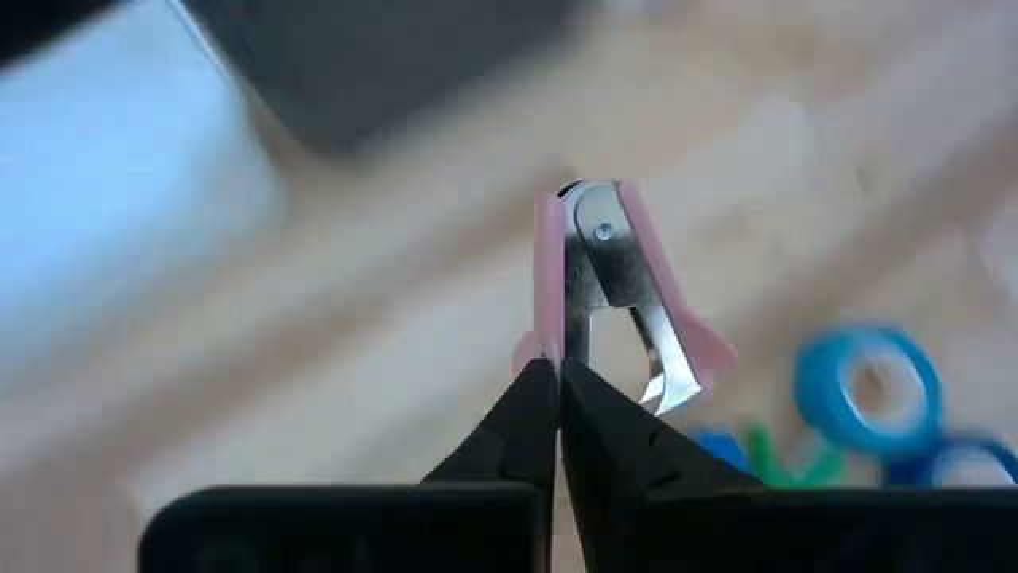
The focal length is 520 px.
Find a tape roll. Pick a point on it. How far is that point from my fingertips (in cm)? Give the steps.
Where the fingertips would meet: pixel (560, 382), depth ~ 11.0 cm
Tape roll: pixel (867, 384), depth ~ 27.3 cm
Forward = object depth - fingertip depth = 27.3 - 11.0 = 16.3 cm
Right of the fingertips ~ 18.0 cm
Down from the fingertips ~ 3.0 cm
Straight-line distance = sqrt(forward**2 + right**2 + down**2) = sqrt(16.3**2 + 18.0**2 + 3.0**2) = 24.5 cm
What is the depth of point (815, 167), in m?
0.30
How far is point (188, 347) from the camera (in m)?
0.25
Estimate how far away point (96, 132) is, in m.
0.27
